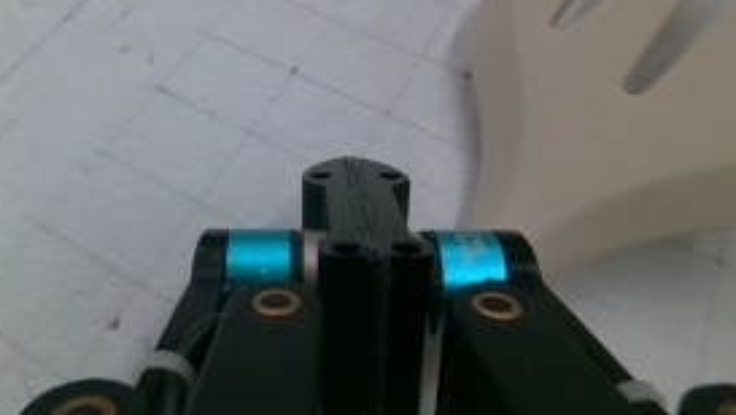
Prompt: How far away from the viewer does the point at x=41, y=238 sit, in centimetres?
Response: I'd estimate 10.6 centimetres.

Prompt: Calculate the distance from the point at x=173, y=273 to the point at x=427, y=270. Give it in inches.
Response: Approximately 2.2 inches.

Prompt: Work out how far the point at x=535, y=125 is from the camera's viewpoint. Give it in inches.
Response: Somewhere near 4.8 inches.

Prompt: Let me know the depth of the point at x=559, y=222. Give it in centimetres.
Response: That's 11.4 centimetres.

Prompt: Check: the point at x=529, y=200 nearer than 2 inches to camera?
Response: No.

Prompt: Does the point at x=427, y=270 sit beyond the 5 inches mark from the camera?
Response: No.

